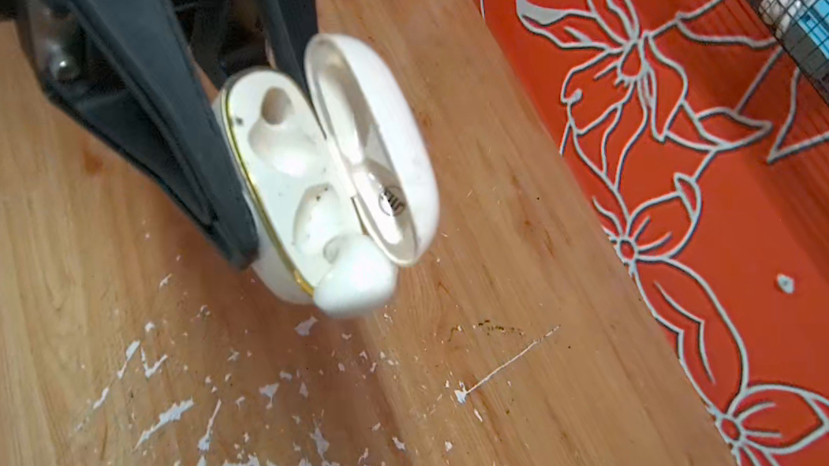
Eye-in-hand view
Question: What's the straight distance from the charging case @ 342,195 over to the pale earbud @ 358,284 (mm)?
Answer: 21 millimetres

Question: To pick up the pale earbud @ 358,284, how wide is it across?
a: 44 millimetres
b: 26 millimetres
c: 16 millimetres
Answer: c

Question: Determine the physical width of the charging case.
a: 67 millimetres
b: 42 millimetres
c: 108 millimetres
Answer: b

